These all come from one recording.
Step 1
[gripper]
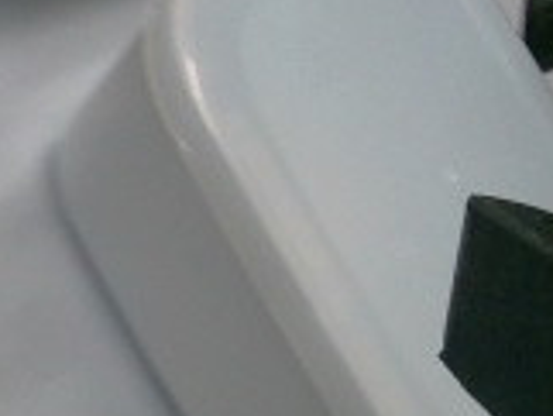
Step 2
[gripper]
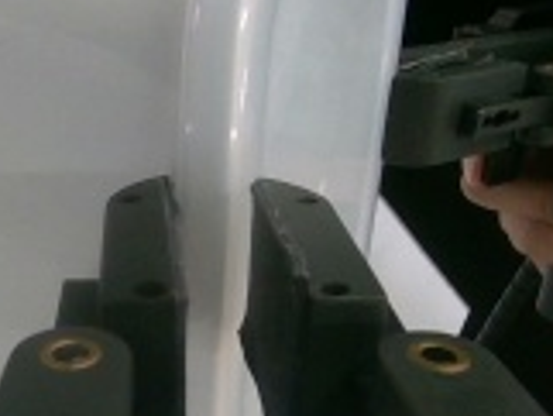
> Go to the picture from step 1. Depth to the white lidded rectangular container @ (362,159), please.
15.6 centimeters
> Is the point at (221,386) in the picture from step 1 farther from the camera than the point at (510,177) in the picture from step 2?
no
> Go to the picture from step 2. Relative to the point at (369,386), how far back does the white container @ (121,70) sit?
4.8 centimeters
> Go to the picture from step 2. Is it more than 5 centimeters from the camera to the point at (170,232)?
yes
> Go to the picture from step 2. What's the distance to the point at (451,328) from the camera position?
54.6 centimeters
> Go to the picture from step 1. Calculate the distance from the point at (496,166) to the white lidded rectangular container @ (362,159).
4.5 centimeters
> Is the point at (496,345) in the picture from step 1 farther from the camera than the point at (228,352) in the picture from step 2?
no
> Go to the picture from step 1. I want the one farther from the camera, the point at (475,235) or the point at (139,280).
the point at (139,280)
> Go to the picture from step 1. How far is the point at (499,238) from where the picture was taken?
10.3 centimeters
